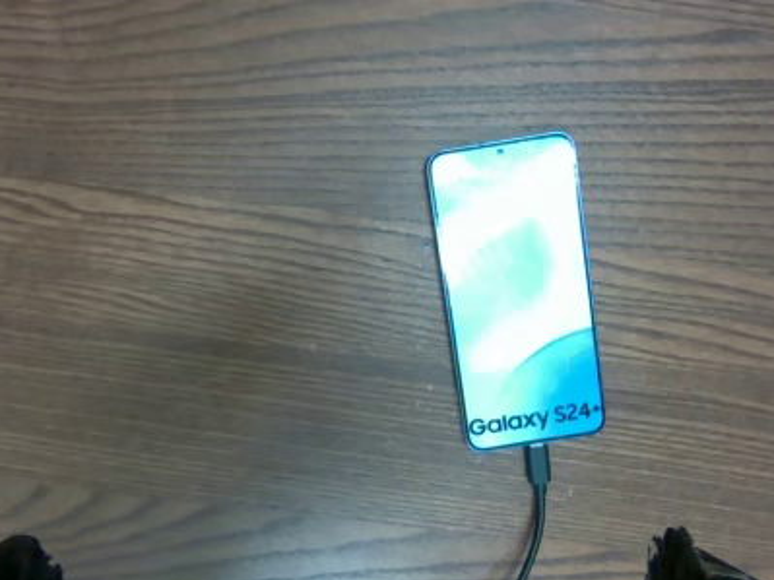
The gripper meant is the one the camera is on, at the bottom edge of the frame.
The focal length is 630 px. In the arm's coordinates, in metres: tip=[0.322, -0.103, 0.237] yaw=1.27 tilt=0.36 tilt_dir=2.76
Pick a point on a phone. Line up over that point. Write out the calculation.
Phone: at (505, 185)
Spot straight below the gripper: (342, 369)
Offset right in the image: about 0.082 m
Offset up in the image: about 0.097 m
Image right, in the arm's axes = (cos(yaw), sin(yaw)) = (cos(1.27), sin(1.27)) = (0.296, 0.955)
Image up, in the arm's axes = (-sin(yaw), cos(yaw)) = (-0.955, 0.296)
Move = offset right * image right + offset up * image up = 0.082 * (0.296, 0.955) + 0.097 * (-0.955, 0.296) = (-0.068, 0.107) m
Goal = tip + move = (0.322, -0.103) + (-0.068, 0.107) = (0.254, 0.004) m
Length of the move = sqrt((-0.068)^2 + 0.107^2) = 0.127 m
Already lined up (within 0.02 m)? 0.127 >= 0.02, so no
